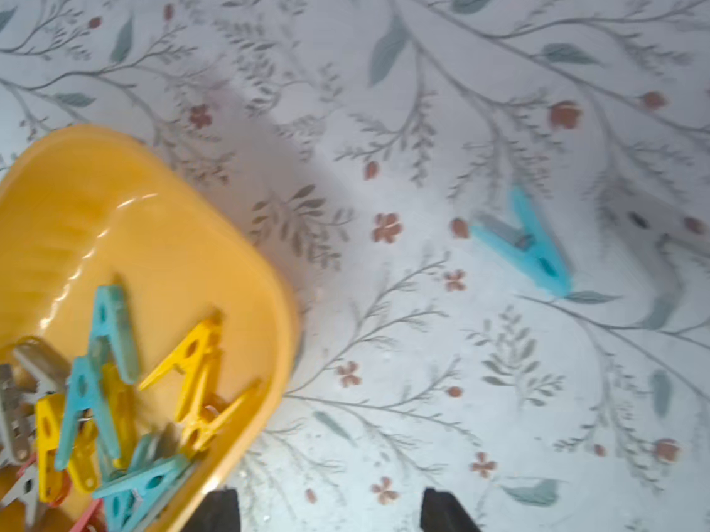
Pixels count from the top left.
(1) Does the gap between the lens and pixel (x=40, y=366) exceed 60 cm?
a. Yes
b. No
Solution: b
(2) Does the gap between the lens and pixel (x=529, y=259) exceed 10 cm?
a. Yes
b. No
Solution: a
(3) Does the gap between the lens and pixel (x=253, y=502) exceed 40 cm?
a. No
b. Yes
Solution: a
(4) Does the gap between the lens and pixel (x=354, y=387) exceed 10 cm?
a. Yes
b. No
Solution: a
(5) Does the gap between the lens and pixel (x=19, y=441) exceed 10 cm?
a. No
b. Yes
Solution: b
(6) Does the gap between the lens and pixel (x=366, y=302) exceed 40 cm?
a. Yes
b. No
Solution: b
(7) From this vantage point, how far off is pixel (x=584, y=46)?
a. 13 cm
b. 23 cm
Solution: b
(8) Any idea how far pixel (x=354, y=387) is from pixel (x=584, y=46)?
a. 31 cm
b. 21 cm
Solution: b
